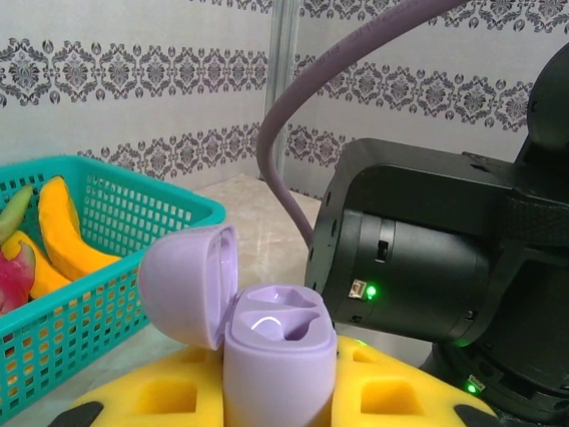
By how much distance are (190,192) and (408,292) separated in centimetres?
31.7

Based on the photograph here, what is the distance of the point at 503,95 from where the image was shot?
0.585 metres

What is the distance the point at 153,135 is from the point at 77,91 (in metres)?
0.133

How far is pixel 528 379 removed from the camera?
0.491 ft

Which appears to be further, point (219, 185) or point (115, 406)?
point (219, 185)

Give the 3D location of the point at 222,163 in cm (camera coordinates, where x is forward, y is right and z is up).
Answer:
(74.6, -11.7, 9.4)

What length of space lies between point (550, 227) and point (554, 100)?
57mm

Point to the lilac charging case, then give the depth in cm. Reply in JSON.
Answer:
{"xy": [278, 370], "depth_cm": 6.1}

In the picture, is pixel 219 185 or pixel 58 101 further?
pixel 219 185

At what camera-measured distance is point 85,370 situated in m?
0.315

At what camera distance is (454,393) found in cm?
6.6

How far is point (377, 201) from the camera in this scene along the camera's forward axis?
127 mm

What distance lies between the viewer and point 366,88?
0.701m

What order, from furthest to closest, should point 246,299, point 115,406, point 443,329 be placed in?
point 443,329, point 246,299, point 115,406

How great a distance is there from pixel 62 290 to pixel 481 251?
0.773 ft

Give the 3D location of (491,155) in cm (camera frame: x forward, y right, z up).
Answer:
(61.6, 32.0, 8.9)

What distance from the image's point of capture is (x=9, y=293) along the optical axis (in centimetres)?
28.6

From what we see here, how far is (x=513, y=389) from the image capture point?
0.508 ft

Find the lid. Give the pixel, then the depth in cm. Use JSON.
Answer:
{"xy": [184, 286], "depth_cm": 6.3}
